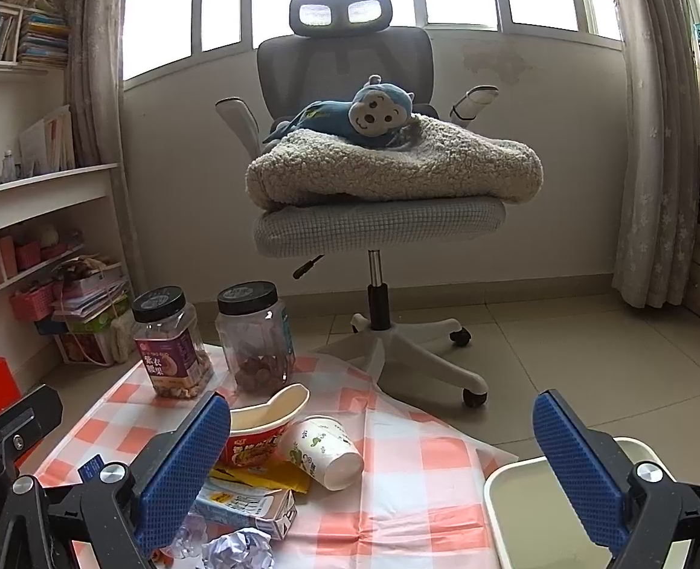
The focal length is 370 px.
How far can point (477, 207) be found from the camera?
621mm

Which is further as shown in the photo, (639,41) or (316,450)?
(639,41)

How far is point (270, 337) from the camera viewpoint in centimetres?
53.8

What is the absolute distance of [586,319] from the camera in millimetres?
1160

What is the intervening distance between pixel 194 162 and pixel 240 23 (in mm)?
581

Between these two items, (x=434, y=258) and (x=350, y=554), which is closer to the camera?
(x=350, y=554)

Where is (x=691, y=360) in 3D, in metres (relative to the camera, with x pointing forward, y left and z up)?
(0.784, -1.069, -0.237)

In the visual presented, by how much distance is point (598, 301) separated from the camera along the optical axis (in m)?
1.267

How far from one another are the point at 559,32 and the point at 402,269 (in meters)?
1.177

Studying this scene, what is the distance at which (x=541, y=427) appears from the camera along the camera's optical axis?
97 mm

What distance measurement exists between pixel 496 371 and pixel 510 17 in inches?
50.51

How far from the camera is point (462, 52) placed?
3.696 feet

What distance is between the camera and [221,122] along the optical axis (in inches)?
49.90

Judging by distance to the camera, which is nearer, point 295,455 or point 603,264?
point 295,455

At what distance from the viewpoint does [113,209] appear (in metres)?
1.287

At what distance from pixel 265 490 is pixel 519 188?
64.2 centimetres

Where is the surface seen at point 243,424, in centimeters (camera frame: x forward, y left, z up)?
(37.3, 11.8, -15.0)

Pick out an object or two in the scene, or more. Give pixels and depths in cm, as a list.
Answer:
- drink carton (251,505): 32.1 cm
- white paper cup (327,450): 36.4 cm
- cream bin (541,502): 34.9 cm
- red noodle cup (257,435): 37.2 cm
- office chair (380,226): 59.5 cm
- crumpled paper ball (240,566): 22.4 cm
